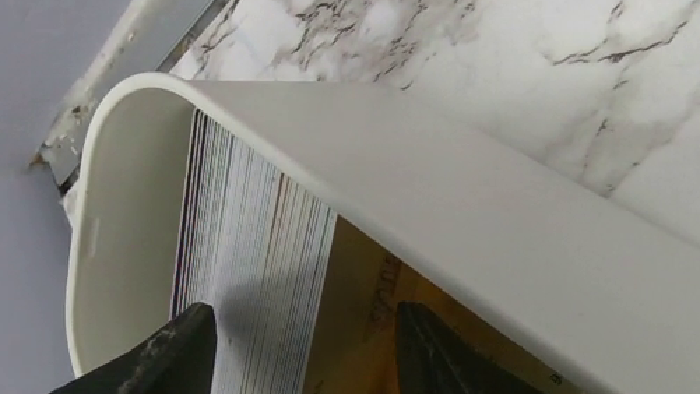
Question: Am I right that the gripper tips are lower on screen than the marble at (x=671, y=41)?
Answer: yes

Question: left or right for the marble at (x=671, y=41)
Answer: right

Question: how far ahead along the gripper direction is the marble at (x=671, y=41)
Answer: 3.4 centimeters

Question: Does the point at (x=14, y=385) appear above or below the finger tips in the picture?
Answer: below

